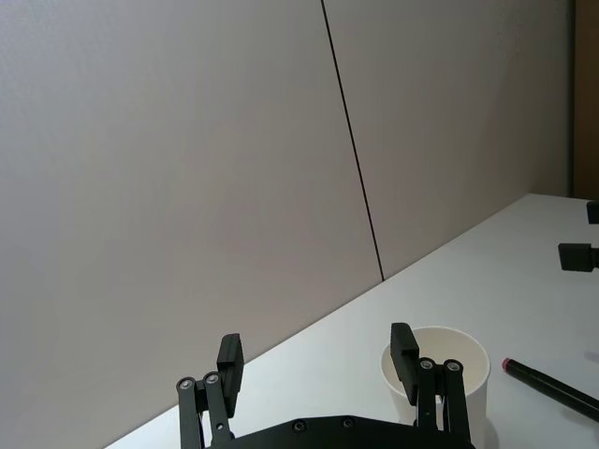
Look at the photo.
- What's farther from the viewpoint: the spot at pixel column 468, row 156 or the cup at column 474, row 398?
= spot at pixel column 468, row 156
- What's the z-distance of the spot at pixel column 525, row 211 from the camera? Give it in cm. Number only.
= 74.3
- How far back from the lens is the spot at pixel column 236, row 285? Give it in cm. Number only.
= 50.9
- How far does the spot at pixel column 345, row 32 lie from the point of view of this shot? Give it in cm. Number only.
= 52.5
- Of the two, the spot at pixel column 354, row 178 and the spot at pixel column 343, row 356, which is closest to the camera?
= spot at pixel column 343, row 356
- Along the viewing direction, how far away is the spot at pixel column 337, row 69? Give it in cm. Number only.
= 53.1
